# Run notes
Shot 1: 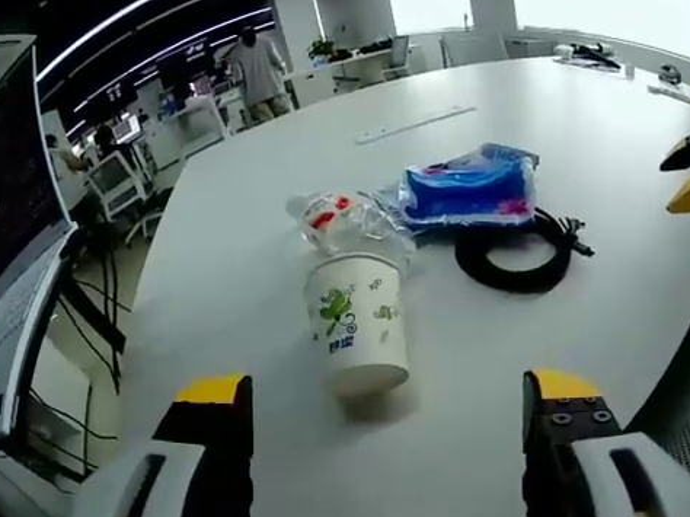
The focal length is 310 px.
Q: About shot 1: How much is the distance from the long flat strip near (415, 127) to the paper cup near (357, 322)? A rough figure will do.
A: about 51 cm
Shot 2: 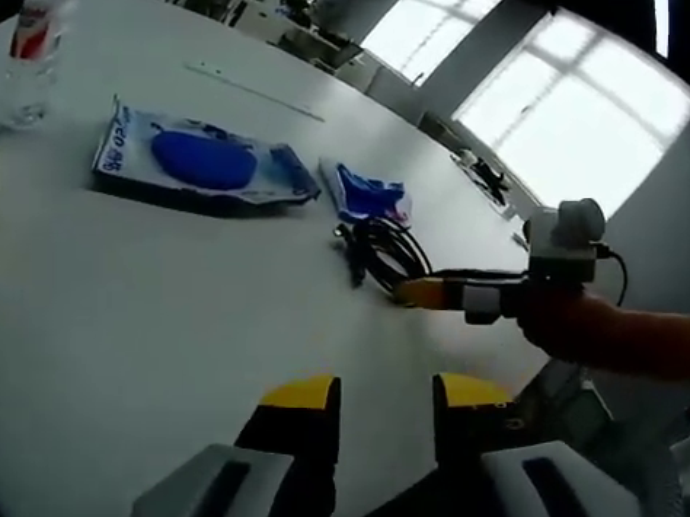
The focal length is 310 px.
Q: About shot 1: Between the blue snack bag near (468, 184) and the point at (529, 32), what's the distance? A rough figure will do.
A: about 304 cm
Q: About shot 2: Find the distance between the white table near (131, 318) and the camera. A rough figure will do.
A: about 14 cm
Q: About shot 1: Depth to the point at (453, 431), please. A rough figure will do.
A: about 16 cm
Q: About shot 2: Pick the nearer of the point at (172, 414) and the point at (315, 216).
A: the point at (172, 414)
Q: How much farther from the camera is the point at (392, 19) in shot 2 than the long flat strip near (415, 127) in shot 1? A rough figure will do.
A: 298 cm
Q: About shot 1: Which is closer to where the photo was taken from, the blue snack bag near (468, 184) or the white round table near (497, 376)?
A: the white round table
